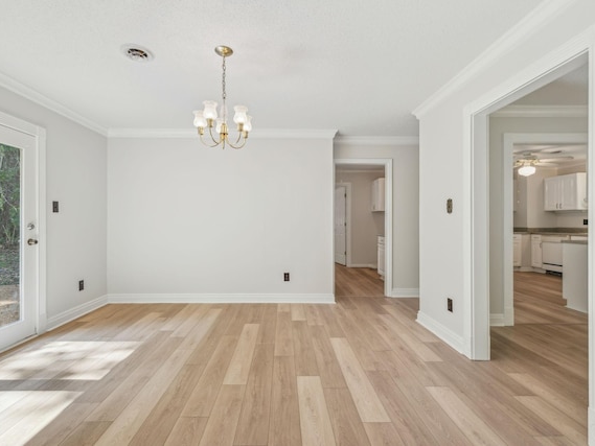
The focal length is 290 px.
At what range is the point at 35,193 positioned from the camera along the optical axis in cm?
289

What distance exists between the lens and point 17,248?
273 cm

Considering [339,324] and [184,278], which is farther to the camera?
[184,278]

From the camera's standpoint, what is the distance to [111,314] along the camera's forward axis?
3.56 meters

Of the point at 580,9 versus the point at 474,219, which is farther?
the point at 474,219

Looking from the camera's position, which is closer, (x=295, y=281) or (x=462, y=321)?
(x=462, y=321)

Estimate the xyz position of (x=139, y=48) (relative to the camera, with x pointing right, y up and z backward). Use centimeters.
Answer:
(-115, 126, -211)

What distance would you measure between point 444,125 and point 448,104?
7.6 inches

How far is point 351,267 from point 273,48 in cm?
577

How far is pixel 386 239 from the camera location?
4633mm

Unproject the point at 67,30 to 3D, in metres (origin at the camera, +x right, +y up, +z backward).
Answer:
(-1.53, 1.27, -1.92)

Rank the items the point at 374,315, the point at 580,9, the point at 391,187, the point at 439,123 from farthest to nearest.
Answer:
the point at 391,187 > the point at 374,315 > the point at 439,123 > the point at 580,9

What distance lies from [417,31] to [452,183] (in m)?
1.39

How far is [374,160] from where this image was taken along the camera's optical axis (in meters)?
4.56

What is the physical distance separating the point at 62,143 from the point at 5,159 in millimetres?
705

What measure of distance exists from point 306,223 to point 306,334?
1.66 meters

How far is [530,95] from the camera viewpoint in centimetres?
302

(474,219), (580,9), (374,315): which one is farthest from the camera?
(374,315)

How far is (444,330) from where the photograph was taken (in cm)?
288

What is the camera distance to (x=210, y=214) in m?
4.14

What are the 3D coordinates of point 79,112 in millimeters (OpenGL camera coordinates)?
(-2537, 1289, -3373)

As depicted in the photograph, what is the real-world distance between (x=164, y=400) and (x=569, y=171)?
9232mm

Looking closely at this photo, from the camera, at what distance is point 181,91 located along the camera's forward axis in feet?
9.31
